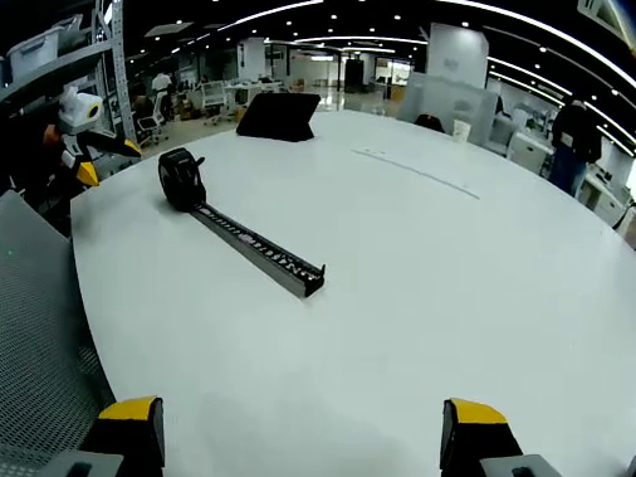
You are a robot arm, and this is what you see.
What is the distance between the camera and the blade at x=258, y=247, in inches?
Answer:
Approximately 10.7 in.
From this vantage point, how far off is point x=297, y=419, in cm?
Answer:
Approximately 14.3 cm.
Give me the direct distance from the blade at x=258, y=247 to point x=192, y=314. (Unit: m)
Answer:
Approximately 0.098 m.
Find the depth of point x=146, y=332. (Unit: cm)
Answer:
Approximately 18.5 cm.
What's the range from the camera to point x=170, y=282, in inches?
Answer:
Approximately 9.3 in.
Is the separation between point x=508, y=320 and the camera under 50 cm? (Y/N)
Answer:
Y.
